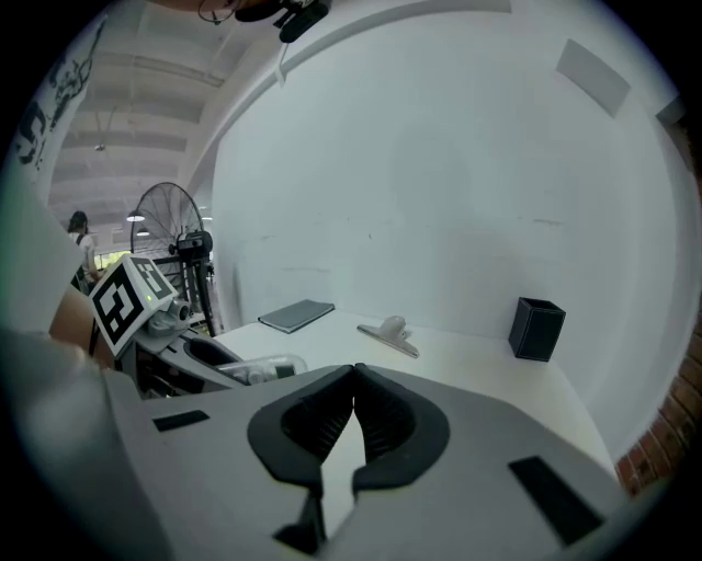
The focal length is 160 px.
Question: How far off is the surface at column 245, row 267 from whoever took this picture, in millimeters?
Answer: 978 millimeters

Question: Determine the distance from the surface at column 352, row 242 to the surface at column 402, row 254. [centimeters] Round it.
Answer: 17 centimeters

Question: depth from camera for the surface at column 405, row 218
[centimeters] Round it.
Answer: 45 centimeters

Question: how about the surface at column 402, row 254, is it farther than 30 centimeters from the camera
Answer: yes

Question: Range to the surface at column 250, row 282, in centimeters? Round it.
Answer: 96 centimeters

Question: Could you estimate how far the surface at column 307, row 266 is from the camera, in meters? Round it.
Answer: 0.67 meters

